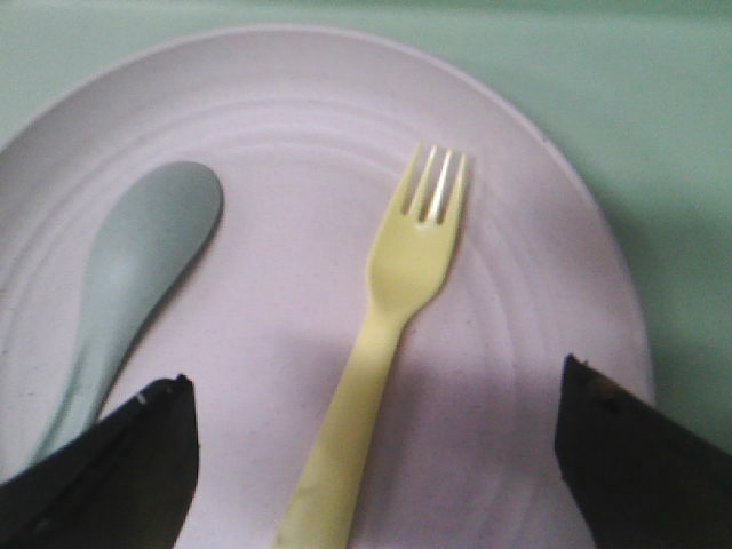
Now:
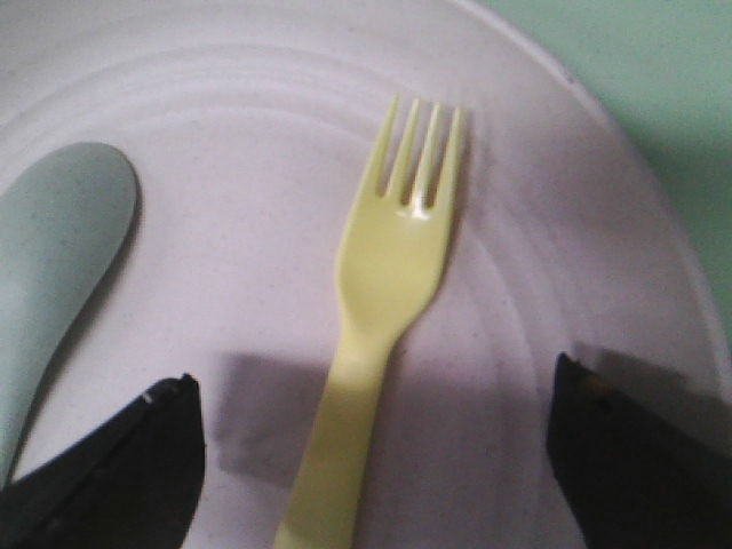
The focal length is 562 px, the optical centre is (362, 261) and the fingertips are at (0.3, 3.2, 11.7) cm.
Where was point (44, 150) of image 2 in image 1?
[155, 166]
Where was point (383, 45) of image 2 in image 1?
[414, 107]
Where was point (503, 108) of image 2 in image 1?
[499, 156]
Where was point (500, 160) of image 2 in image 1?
[494, 193]
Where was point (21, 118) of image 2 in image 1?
[140, 141]
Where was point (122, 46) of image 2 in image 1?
[221, 94]
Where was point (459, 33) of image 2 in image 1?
[466, 103]
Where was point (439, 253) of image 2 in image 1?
[445, 258]
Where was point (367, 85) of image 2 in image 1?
[400, 134]
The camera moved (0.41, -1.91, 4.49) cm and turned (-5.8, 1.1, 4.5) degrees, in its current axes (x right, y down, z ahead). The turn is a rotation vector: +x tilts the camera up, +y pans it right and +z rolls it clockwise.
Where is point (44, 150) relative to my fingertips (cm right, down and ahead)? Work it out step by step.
In image 1: (155, 166)
Lens distortion: small
With the camera's turn undone = (155, 166) rotated by (5.8, -1.1, -4.5) degrees = (129, 123)
Shift in x = 129 - 44 = 85 px
Pixels from centre = 129 - 362 = -233 px
Depth = (focal length * move right - pixels from centre * move ahead) / shift = (562 * 0.41 - (-233) * 4.49) / 85 = (230.42 - (-1046.17)) / 85 = 1276.59 / 85 = 15.0 cm
Right of the camera = (x - centre x) * depth / focal length = (44 - 362) * 15.0 / 562 = -8.5 cm
Down from the camera = (y - centre y) * depth / focal length = (150 - 261) * 15.0 / 562 = -3.0 cm
From the fingertips = (right, down, depth) - fingertips = (-8.5, -3.0, 15.0) - (0.3, 3.2, 11.7) = (-8.8, -6.2, 3.3) cm
Between the fingers? no
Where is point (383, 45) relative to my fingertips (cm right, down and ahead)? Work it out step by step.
In image 1: (414, 107)
Lens distortion: small
With the camera's turn undone = (414, 107) rotated by (5.8, -1.1, -4.5) degrees = (390, 41)
Shift in x = 390 - 383 = 7 px, too small to triangulate
Estimated depth: about 13.7 cm
Right of the camera = (x - centre x) * depth / focal length = (383 - 362) * 13.7 / 562 = 0.5 cm
Down from the camera = (y - centre y) * depth / focal length = (45 - 261) * 13.7 / 562 = -5.3 cm
From the fingertips = (right, down, depth) - fingertips = (0.5, -5.3, 13.7) - (0.3, 3.2, 11.7) = (0.2, -8.5, 2.0) cm
Between the fingers? no
